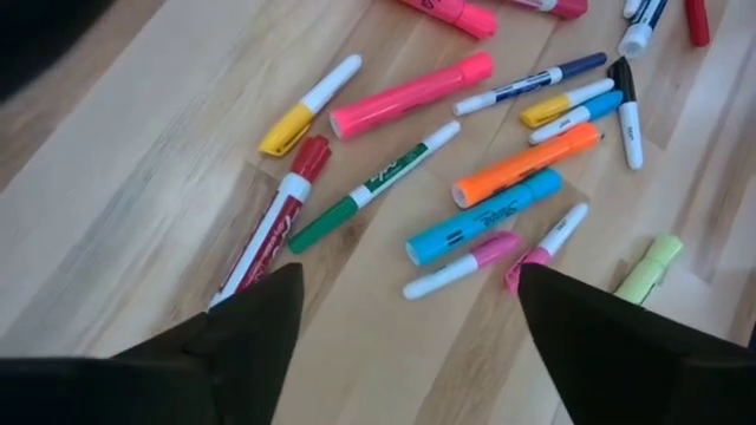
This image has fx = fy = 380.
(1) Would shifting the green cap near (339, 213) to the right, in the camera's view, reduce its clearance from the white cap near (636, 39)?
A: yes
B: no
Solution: A: yes
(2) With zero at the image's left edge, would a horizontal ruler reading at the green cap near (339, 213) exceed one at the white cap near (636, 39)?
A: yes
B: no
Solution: B: no
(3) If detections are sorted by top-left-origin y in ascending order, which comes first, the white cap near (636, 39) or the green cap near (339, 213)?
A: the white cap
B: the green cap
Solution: A: the white cap
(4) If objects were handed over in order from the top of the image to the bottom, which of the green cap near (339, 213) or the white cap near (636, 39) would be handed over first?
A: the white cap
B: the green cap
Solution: A: the white cap
